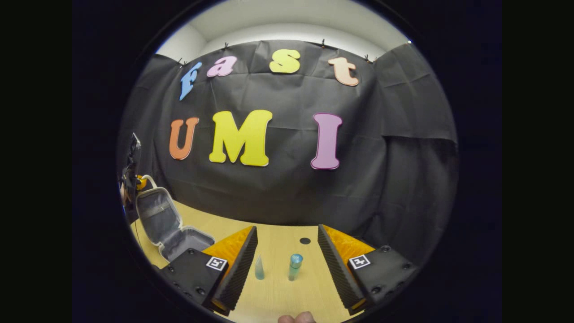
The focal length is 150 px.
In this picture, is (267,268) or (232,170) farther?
(232,170)

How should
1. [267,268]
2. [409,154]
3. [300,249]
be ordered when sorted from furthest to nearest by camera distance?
1. [409,154]
2. [300,249]
3. [267,268]

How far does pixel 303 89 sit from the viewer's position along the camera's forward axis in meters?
0.721

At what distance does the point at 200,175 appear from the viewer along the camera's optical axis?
2.332ft

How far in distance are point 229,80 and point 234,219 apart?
976 millimetres

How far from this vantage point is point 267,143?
2.311 feet

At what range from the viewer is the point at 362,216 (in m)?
0.803

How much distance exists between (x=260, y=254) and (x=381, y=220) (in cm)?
79.9

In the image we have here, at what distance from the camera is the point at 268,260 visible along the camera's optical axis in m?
0.431

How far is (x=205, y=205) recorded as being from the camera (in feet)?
2.372

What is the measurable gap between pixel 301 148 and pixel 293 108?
25.6 centimetres

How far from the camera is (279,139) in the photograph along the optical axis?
2.302 ft

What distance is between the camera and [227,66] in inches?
27.64

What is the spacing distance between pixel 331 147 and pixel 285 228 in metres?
0.554

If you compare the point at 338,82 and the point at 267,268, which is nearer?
the point at 267,268

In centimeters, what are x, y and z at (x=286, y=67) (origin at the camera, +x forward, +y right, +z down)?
(71.2, -1.3, -71.2)

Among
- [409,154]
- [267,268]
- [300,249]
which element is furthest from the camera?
[409,154]

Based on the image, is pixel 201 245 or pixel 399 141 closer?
pixel 201 245

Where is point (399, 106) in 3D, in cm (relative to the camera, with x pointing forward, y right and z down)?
(66.7, 76.0, -44.5)

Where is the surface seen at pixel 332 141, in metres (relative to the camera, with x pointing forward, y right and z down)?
(0.702, 0.226, -0.133)

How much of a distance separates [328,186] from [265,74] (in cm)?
86.0

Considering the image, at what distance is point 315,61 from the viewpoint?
2.345 feet

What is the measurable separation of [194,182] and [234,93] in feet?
2.128
